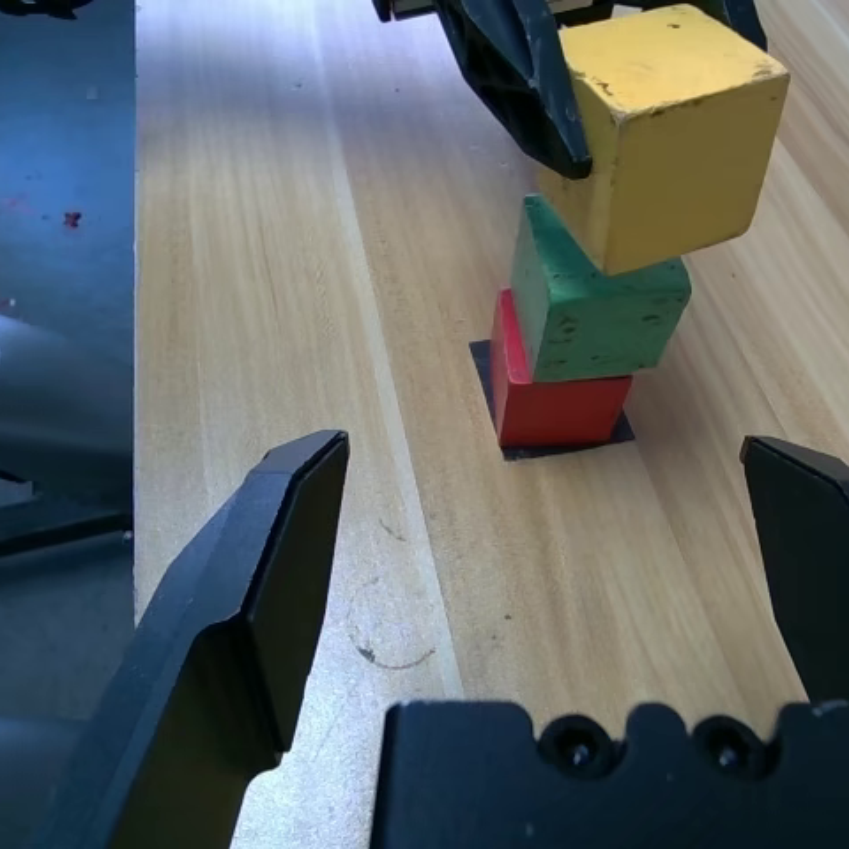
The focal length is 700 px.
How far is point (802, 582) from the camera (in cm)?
11.3
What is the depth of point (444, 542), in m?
0.219
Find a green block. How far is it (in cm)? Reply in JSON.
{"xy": [589, 322], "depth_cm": 18.4}
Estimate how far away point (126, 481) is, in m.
0.454
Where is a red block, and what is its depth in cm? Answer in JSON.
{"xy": [577, 411], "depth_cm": 22.3}
